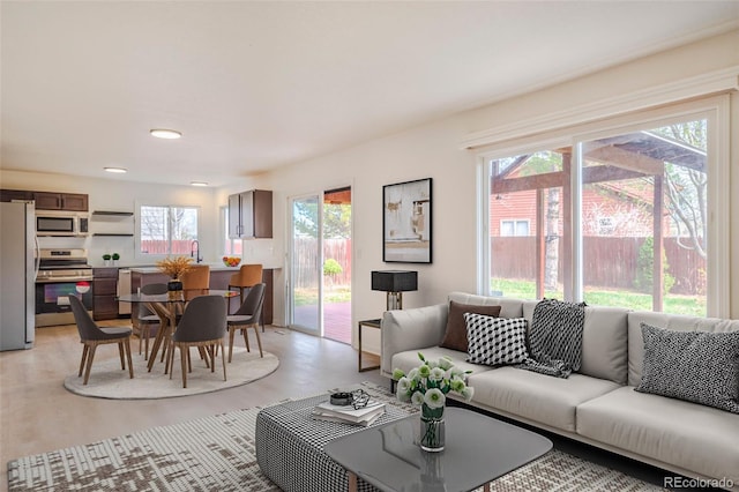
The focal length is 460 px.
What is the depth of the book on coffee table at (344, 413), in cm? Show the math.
Opposite edges: (312, 413), (384, 412)
Actual size ≈ 37.4 cm
Apparent size = √((384 - 312)² + (413 - 412)²) = 72 px
Depth = focal length · actual size / apparent size = 460 · 37.4 / 72 = 238.9 cm
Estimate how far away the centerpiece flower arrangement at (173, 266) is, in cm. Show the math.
Opposite edges: (157, 265), (191, 265)
Actual size ≈ 37.1 cm
Apparent size = 191 - 157 = 34 px
Depth = focal length · actual size / apparent size = 460 · 37.1 / 34 = 501.9 cm
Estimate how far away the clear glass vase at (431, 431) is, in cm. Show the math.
Opposite edges: (427, 404), (427, 451)
Actual size ≈ 19.7 cm
Apparent size = 451 - 404 = 47 px
Depth = focal length · actual size / apparent size = 460 · 19.7 / 47 = 192.8 cm
